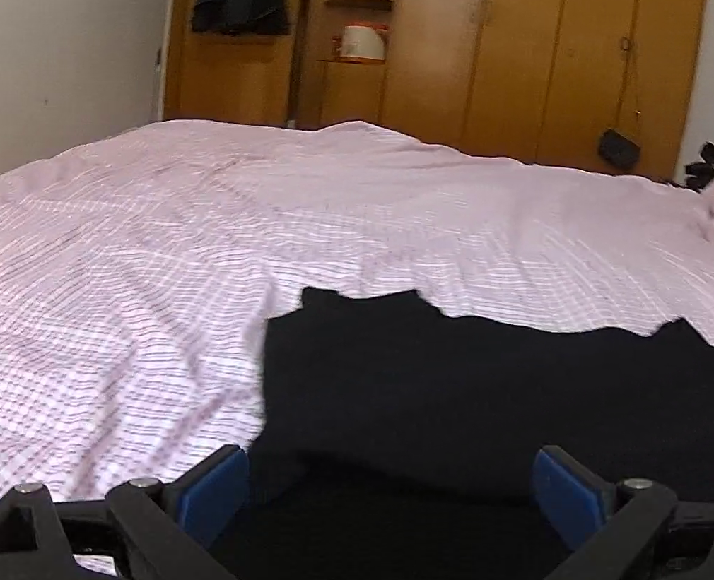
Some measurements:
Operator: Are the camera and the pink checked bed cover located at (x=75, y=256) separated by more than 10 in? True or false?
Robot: true
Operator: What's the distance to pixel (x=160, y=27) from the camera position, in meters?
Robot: 3.178
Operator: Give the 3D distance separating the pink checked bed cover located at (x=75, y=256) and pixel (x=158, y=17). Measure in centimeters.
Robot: 346.6
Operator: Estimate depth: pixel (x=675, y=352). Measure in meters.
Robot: 0.379
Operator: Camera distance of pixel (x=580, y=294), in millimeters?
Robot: 487
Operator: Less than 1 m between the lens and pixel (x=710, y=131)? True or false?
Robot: false
